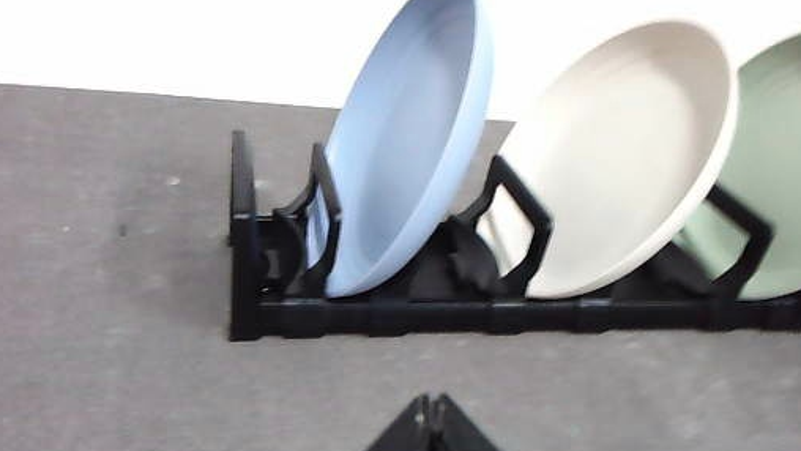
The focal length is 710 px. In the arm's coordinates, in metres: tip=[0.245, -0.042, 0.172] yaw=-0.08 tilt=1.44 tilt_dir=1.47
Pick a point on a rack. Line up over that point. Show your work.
Rack: at (453, 287)
Where the gripper would land: below the picture
Gap right in the picture ≈ 0.038 m
Gap up in the picture ≈ 0.312 m
Picture right, in the arm's axes = (cos(yaw), sin(yaw)) = (cos(-0.08), sin(-0.08)) = (0.997, -0.080)
Picture up, in the arm's axes = (-sin(yaw), cos(yaw)) = (0.080, 0.997)
Move = gap right × picture right + gap up × picture up = 0.038 × (0.997, -0.080) + 0.312 × (0.080, 0.997) = (0.063, 0.308) m
Goal = tip + move = (0.245, -0.042) + (0.063, 0.308) = (0.308, 0.266) m
Length of the move = √(0.063² + 0.308²) = 0.314 m
Lined up before the move (within 0.02 m)? 0.314 ≥ 0.02, so no
